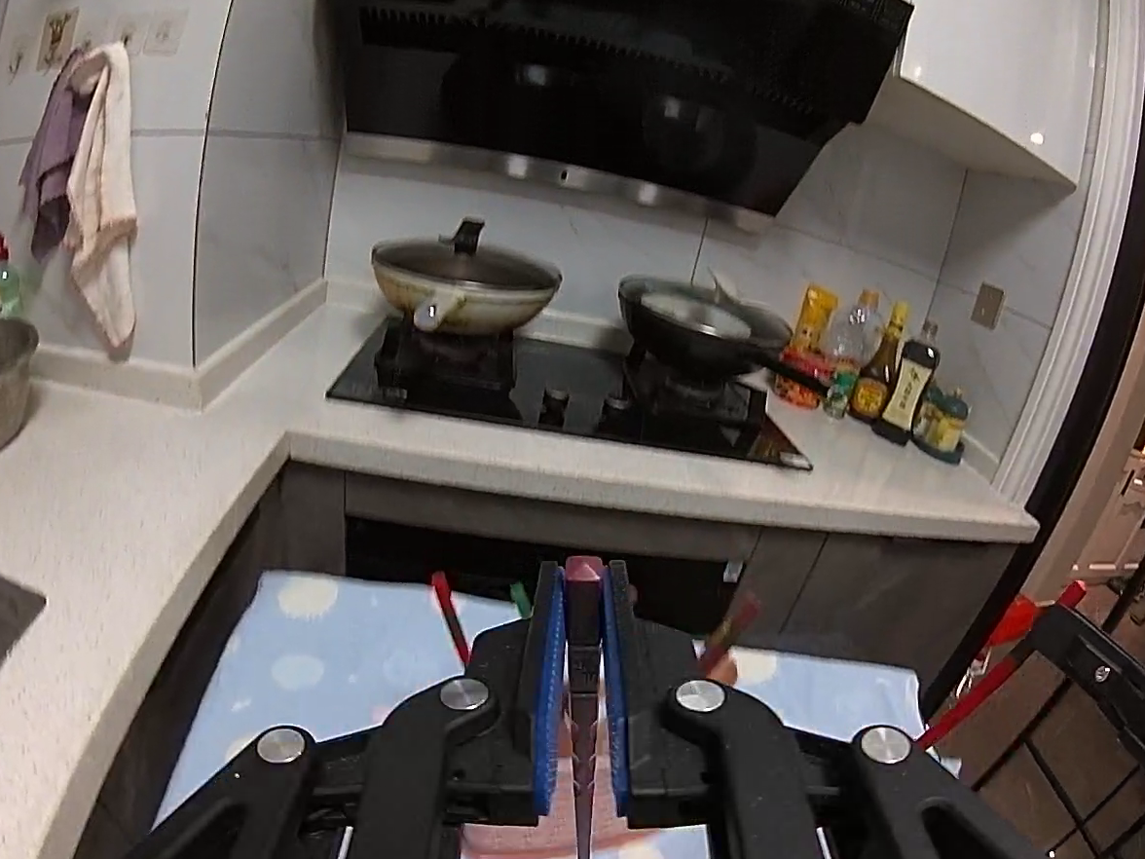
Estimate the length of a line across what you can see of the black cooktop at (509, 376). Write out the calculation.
Physical size ≈ 71.5 cm
Edge pixels: (356, 353), (766, 416)
Size in pixels = √((766 − 356)² + (416 − 353)²) = 415 px
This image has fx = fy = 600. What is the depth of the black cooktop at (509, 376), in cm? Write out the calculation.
Depth = focal length × physical size ÷ size in pixels = 600 × 71.5 ÷ 415 = 103.4 cm
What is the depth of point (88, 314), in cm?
60.2
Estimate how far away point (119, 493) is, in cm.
48.4
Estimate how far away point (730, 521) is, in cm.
83.6
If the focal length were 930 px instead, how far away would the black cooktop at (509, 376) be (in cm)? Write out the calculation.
Depth = focal length × physical size ÷ size in pixels = 930 × 71.5 ÷ 415 = 160.2 cm
